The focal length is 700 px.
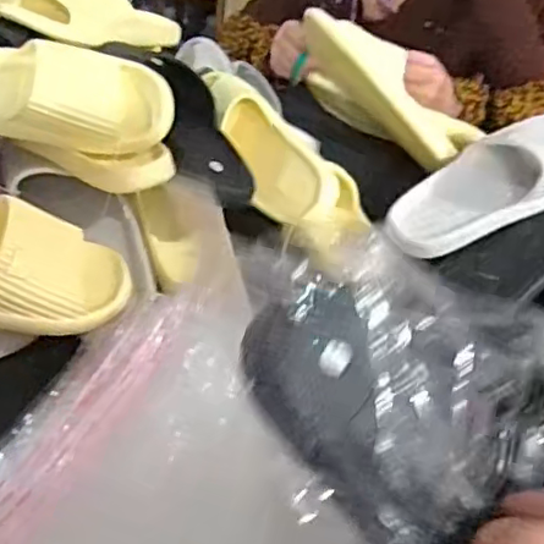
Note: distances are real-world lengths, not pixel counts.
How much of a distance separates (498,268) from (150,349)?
1.191ft

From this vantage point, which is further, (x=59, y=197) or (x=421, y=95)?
(x=421, y=95)

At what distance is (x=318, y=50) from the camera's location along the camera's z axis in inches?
34.99

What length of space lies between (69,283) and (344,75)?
47.3cm

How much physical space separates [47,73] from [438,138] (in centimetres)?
44.7

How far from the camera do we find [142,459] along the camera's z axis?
0.473 m

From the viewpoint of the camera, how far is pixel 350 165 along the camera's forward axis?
95.3cm

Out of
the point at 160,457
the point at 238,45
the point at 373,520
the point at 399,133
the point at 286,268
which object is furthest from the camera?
the point at 238,45

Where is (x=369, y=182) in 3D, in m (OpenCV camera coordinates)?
(0.130, -0.120, 0.945)

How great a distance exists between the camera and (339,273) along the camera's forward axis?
70.6 cm

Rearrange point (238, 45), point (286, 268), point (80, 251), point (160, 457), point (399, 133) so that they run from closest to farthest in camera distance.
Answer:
1. point (160, 457)
2. point (80, 251)
3. point (286, 268)
4. point (399, 133)
5. point (238, 45)

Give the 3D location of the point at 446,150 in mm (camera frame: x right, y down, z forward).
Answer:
(198, -138, 813)

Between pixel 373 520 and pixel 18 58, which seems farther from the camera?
pixel 18 58

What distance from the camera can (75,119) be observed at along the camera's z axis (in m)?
0.600

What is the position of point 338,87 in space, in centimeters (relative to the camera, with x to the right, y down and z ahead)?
(8.6, -24.2, 92.0)

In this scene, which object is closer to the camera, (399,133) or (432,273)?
(432,273)

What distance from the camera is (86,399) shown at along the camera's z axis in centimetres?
51.2

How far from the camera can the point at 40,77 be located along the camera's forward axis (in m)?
0.585

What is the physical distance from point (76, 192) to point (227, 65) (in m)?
0.352

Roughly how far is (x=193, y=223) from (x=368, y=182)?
1.125 feet

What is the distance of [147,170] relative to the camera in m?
0.643

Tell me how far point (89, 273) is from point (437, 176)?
1.276ft

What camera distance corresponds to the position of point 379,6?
1141mm
